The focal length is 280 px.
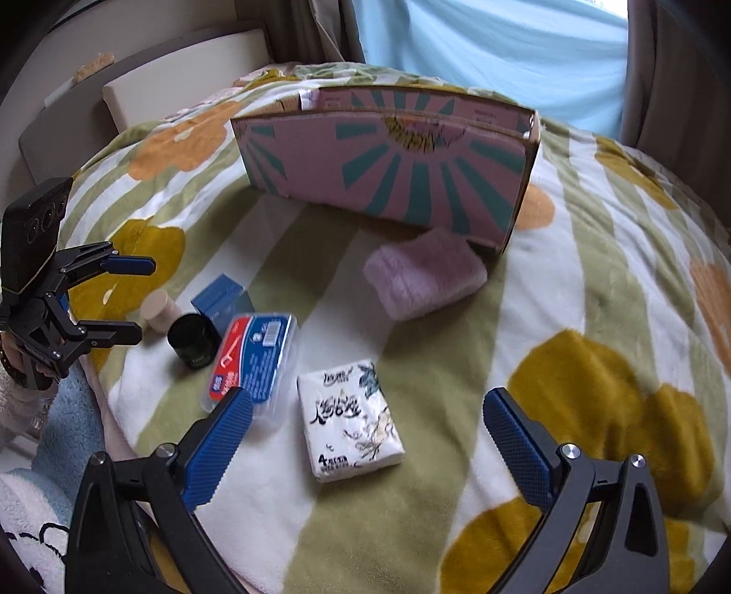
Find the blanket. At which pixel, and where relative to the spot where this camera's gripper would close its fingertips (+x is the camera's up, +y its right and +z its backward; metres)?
[570, 273], offset (0.068, 0.167, -0.055)

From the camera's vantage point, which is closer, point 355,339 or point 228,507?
point 228,507

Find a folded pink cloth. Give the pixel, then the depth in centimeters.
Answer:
[424, 271], 17.7 centimeters

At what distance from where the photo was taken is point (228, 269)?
0.249 meters

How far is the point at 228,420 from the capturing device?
0.088m

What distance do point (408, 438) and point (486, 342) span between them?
8.1cm

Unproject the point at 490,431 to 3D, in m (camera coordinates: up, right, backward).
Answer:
(-0.049, 0.051, -0.100)

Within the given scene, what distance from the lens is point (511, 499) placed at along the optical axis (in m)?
0.113

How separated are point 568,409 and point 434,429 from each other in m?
0.085

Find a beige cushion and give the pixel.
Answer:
[182,87]

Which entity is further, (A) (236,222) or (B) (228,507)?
(A) (236,222)

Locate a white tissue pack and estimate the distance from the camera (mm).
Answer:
(349,418), 136 mm

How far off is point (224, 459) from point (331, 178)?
0.237m

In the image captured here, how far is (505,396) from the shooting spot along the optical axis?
0.097m

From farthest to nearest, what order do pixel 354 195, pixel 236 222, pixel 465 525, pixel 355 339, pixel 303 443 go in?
pixel 236 222
pixel 354 195
pixel 355 339
pixel 303 443
pixel 465 525

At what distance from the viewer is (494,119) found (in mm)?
240

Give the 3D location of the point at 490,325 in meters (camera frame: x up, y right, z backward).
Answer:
(-0.009, 0.086, -0.181)

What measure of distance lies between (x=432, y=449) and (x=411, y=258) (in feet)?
0.393

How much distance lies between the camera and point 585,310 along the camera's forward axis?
6.40 inches

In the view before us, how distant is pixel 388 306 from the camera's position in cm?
18.3

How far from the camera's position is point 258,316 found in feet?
0.615
